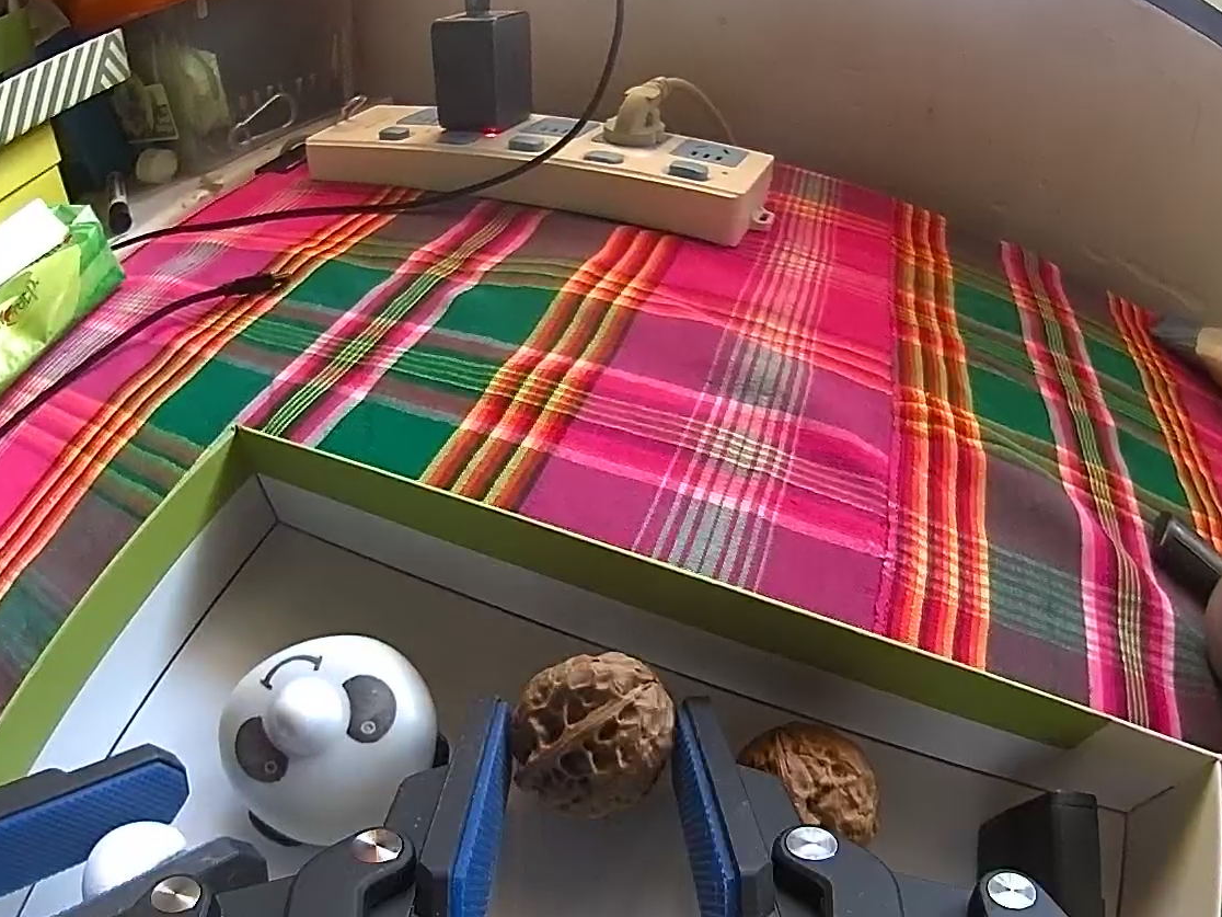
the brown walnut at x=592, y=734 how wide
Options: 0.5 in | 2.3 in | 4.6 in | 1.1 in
1.1 in
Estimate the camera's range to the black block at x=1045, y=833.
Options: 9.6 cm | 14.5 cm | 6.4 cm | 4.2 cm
9.6 cm
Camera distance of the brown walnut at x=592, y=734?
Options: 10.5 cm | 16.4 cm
10.5 cm
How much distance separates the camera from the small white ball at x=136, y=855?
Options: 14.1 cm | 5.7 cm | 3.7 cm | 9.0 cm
9.0 cm
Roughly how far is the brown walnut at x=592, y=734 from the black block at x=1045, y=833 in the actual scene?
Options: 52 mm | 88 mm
88 mm
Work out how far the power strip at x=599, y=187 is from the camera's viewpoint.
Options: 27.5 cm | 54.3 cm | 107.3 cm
27.5 cm
